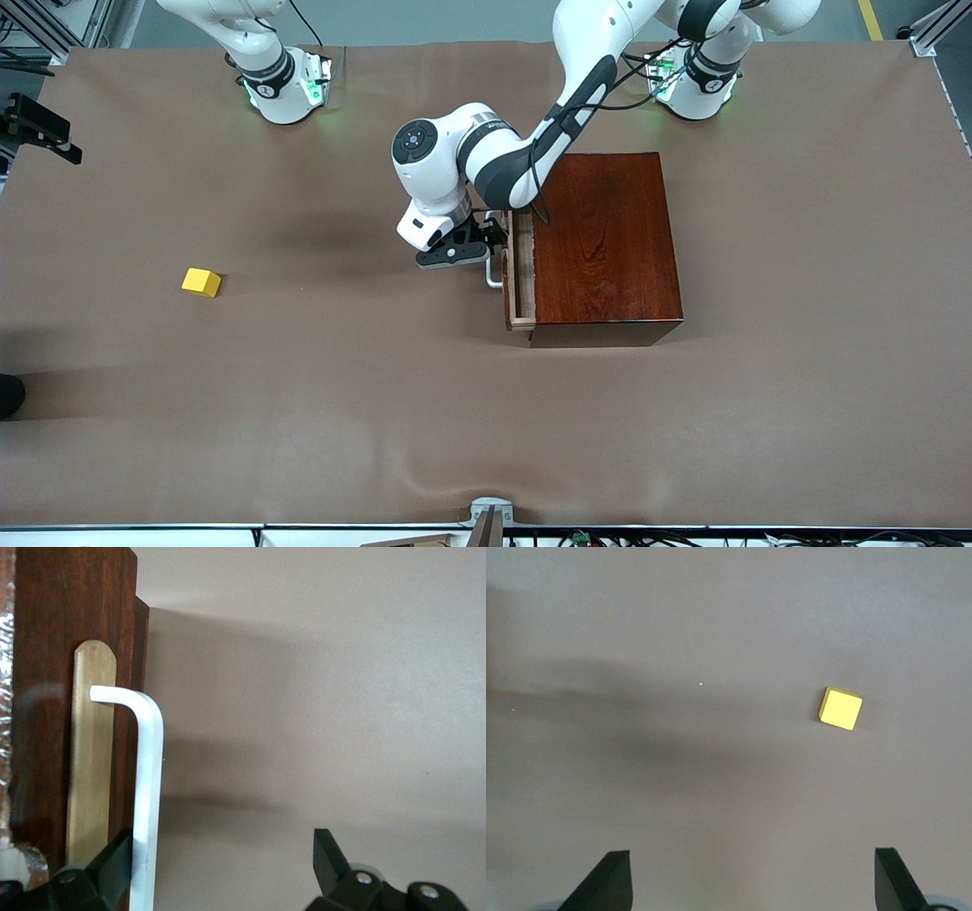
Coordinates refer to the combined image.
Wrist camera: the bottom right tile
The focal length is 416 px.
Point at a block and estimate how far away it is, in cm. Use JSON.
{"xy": [841, 708], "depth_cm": 60.8}
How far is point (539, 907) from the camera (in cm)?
73.5
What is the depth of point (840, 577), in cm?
62.3
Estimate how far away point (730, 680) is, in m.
0.655
